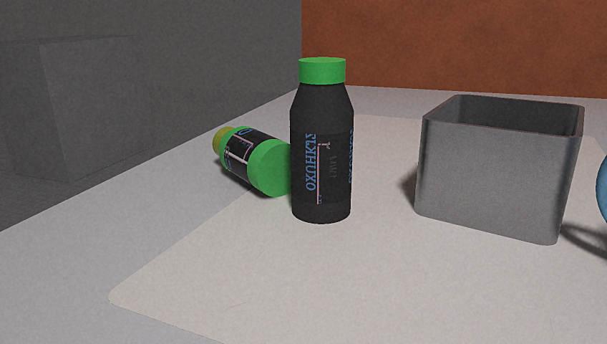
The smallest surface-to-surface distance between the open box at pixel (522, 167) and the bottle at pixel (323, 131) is 46 mm.
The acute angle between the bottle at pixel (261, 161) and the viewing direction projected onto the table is 36°.
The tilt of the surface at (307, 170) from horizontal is 90°.
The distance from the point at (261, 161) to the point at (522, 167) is 170 mm.
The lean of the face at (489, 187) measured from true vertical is 0°.
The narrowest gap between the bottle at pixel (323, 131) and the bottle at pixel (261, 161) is 16 mm.
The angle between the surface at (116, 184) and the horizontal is 0°.
